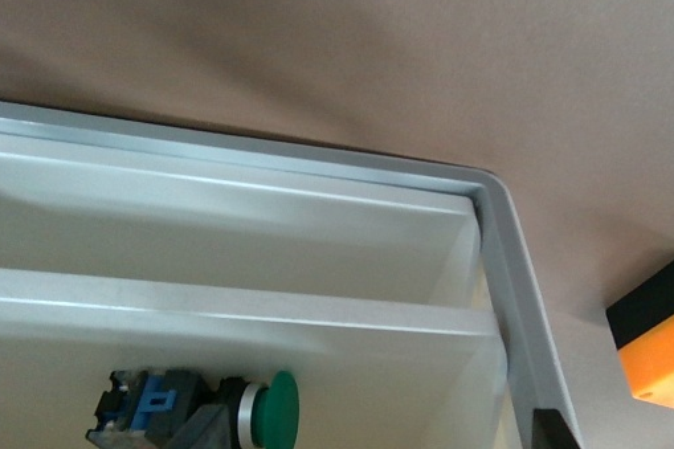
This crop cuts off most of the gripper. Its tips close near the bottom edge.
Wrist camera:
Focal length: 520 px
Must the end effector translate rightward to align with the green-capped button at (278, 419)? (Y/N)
N

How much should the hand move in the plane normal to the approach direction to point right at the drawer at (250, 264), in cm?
7.5 cm left; 4.2 cm up

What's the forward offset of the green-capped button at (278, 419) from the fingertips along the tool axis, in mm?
about 44 mm

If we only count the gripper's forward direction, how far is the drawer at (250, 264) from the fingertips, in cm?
about 10.9 cm

